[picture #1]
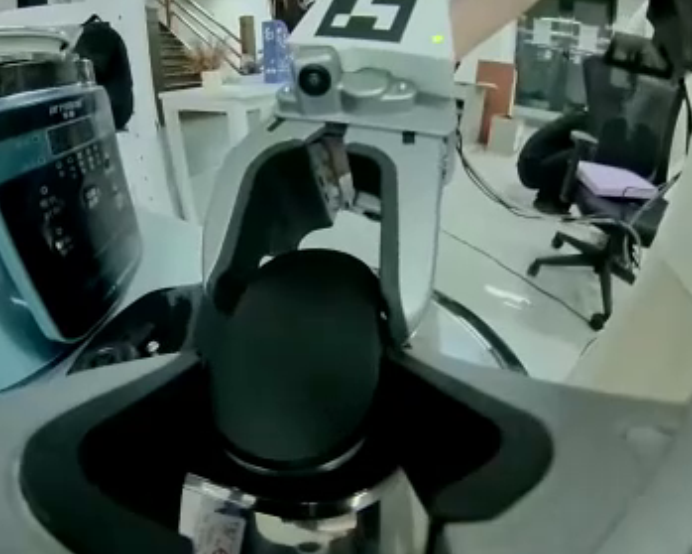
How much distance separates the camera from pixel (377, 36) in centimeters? approx. 11.6 cm
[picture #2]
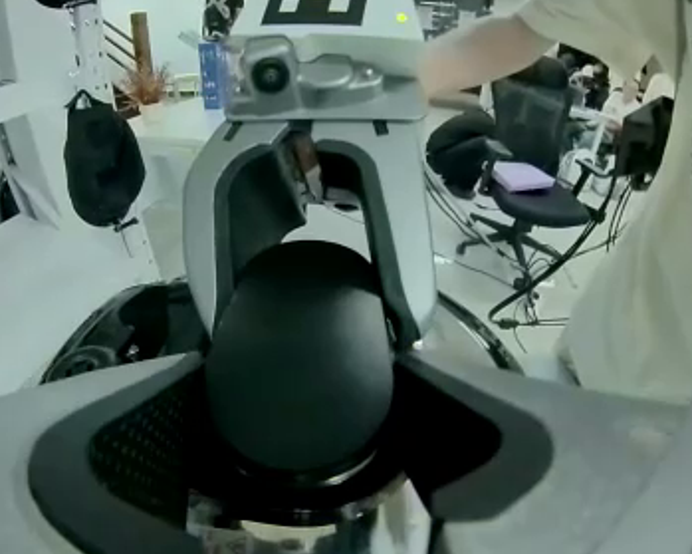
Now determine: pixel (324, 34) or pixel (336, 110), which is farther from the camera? pixel (336, 110)
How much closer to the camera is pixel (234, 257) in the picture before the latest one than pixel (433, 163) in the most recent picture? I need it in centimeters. 221.1 cm
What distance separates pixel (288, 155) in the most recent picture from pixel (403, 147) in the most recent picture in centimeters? approx. 5.7 cm
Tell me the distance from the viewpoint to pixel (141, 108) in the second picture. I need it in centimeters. approx. 89.9 cm
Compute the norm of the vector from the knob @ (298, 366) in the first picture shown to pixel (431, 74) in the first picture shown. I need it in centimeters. approx. 14.2 cm
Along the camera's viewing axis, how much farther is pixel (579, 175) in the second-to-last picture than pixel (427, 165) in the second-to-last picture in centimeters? approx. 95.3 cm
